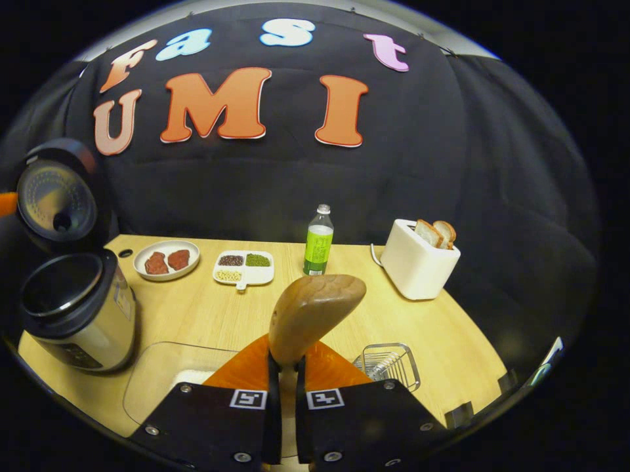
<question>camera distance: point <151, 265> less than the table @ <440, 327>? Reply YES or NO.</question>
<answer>NO.</answer>
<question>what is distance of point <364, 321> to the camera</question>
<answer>Approximately 39.7 cm.</answer>
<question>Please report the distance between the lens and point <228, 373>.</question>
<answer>Approximately 7.6 cm.</answer>
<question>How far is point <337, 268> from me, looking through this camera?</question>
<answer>Approximately 58.5 cm.</answer>
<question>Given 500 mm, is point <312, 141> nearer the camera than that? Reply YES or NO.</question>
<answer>NO.</answer>
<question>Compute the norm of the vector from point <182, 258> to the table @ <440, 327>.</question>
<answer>Approximately 69.9 cm.</answer>
